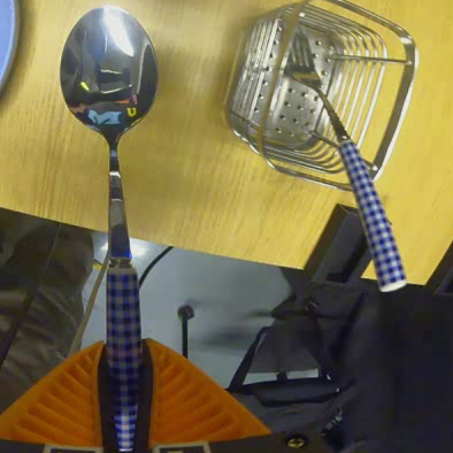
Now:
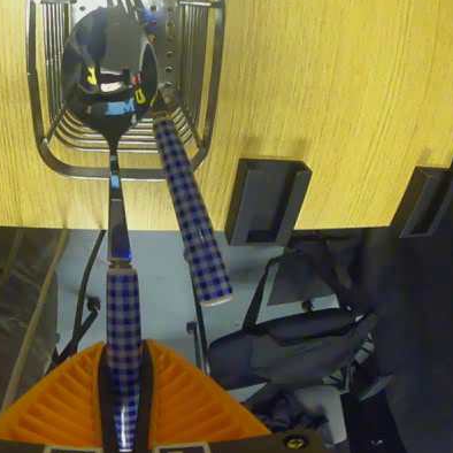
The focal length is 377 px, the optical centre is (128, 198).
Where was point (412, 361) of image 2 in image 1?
[388, 431]
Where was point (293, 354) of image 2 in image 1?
[274, 416]
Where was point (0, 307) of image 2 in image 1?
[36, 332]
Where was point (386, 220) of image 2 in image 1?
[424, 278]
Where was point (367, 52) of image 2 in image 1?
[444, 129]
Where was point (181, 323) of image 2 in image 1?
hidden
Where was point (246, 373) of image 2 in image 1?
hidden
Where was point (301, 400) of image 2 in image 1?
out of view
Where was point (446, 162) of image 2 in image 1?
out of view
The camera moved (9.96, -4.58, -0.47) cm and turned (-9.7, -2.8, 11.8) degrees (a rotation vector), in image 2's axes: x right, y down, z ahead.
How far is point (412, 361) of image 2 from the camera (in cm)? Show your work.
Same point in image 1: (388, 431)
Lens distortion: too large to triangulate
Depth ≈ 67.2 cm
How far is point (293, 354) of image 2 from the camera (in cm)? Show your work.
Same point in image 1: (274, 416)
Lens distortion: too large to triangulate
Depth ≈ 88.2 cm
